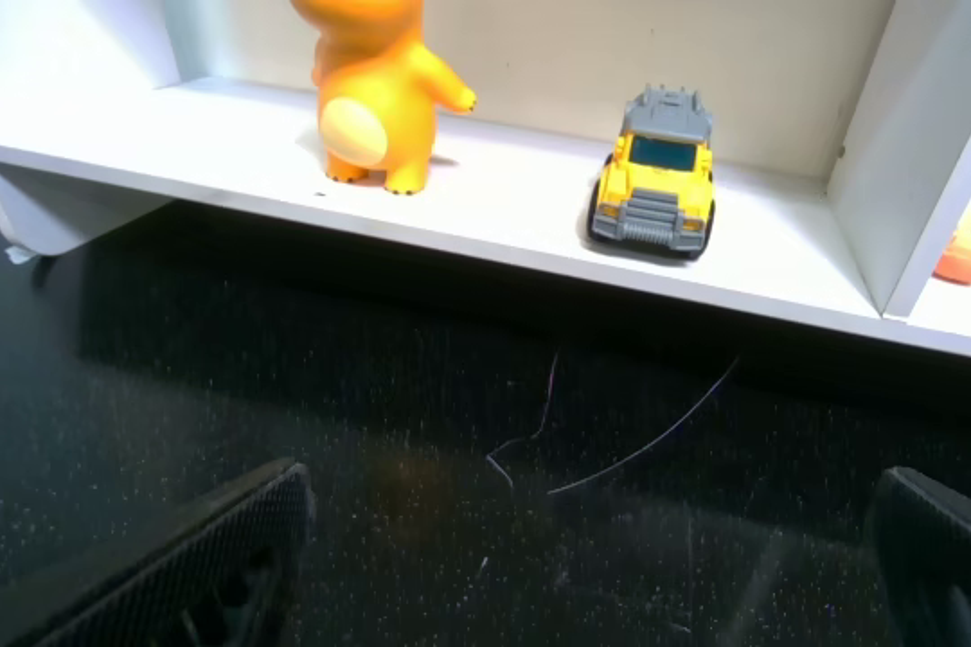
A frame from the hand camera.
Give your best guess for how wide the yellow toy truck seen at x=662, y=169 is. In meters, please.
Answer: I'd put it at 0.054 m.
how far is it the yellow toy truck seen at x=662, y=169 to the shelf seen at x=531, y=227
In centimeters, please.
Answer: Looks like 7.9 cm.
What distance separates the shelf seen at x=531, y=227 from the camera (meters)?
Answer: The depth is 0.324 m.
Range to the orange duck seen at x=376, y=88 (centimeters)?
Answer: Close to 30.4 cm.
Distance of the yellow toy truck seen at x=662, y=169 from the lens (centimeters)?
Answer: Estimated at 28.8 cm.
